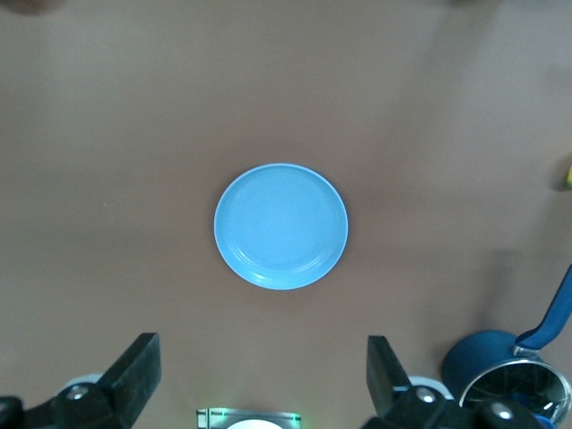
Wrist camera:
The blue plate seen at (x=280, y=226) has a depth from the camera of 54.2 centimeters.
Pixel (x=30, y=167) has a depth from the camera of 52.9 centimeters.
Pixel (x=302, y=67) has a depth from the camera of 47.7 centimeters.
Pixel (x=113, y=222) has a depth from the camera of 55.2 centimeters.
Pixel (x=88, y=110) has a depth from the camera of 50.2 centimeters.
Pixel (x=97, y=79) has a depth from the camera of 48.9 centimeters.
